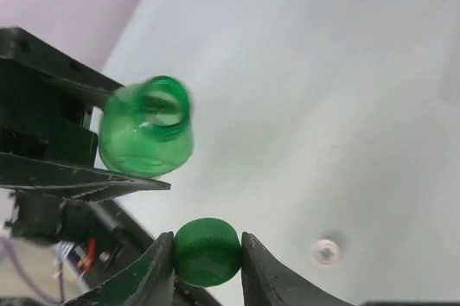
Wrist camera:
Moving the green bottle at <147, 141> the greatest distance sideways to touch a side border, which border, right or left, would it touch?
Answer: right
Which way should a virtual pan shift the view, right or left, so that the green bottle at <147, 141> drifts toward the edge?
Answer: right
